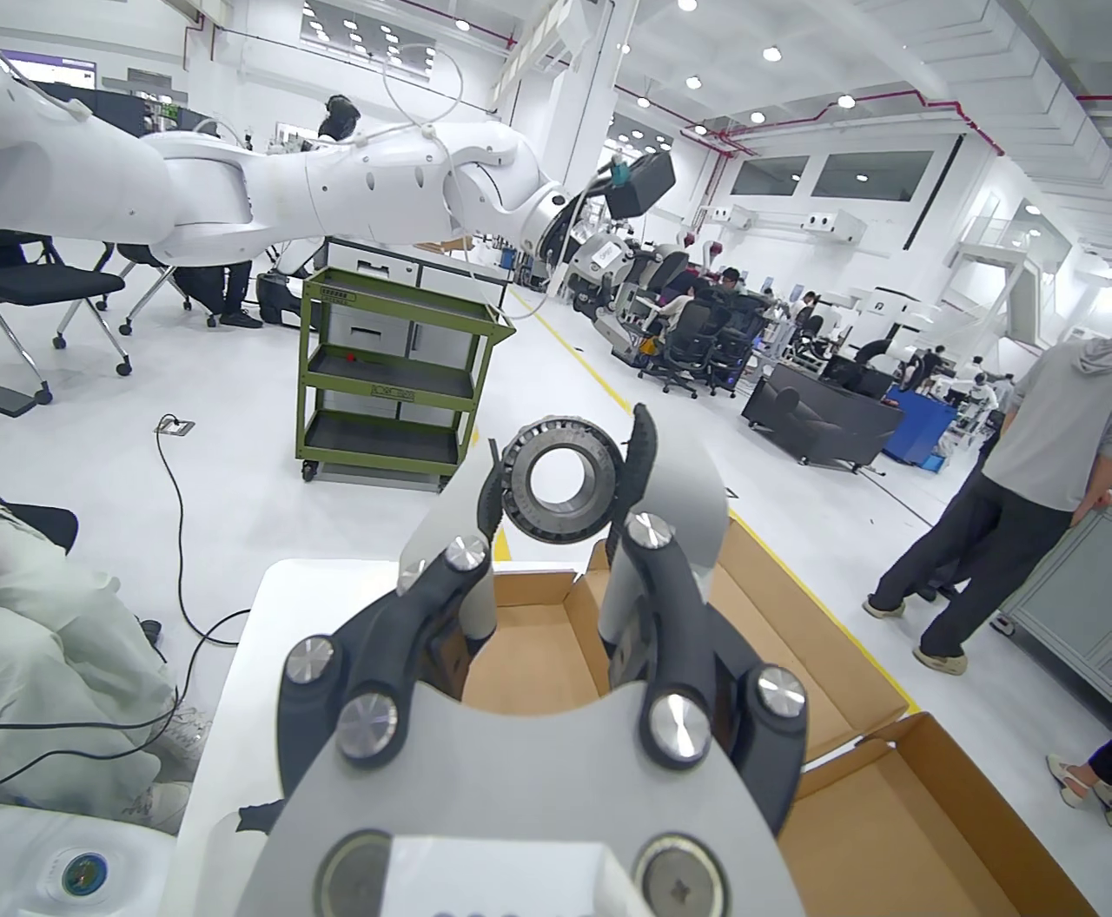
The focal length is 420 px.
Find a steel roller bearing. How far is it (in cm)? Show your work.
Position in the image: (580, 517)
Edges: (545, 542), (571, 418)
Apparent size = √((571 - 545)² + (542 - 418)²) = 127 px
True size ≈ 3.9 cm
Depth = focal length · true size / apparent size = 420 · 3.9 / 127 = 12.9 cm
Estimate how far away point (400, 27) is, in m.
5.043
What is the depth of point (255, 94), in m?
5.010
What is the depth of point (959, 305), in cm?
408.8
